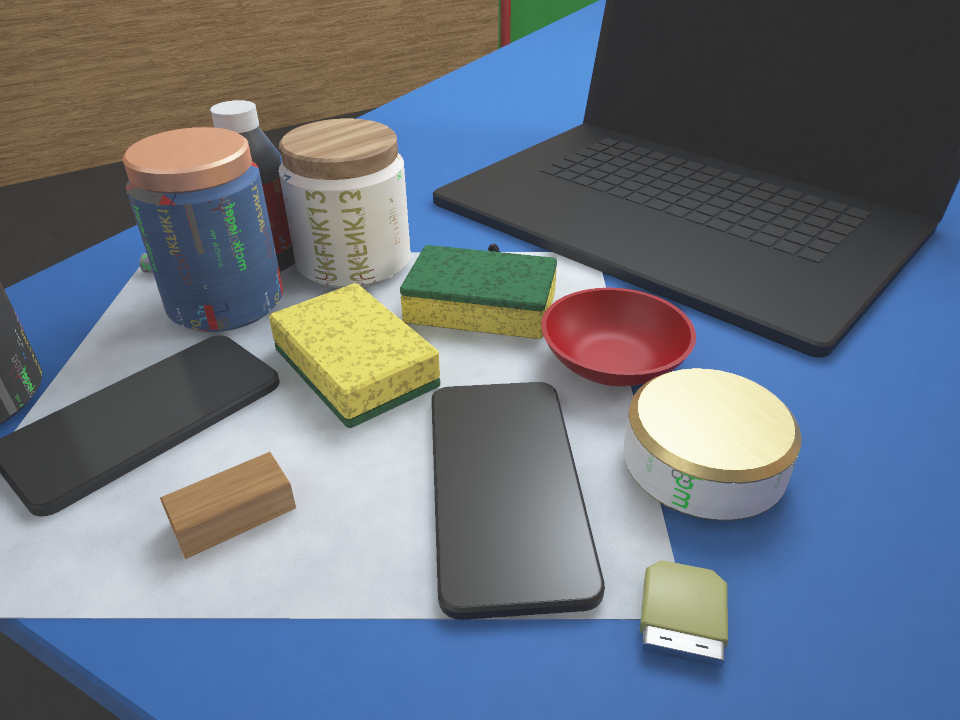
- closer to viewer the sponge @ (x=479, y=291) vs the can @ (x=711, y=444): the can
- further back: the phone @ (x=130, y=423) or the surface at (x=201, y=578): the phone @ (x=130, y=423)
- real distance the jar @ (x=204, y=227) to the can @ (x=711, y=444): 31.8 centimeters
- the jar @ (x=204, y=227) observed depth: 44.0 centimeters
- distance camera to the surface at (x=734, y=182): 65.4 centimeters
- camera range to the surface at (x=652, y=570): 32.4 centimeters
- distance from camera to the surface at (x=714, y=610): 30.8 centimeters
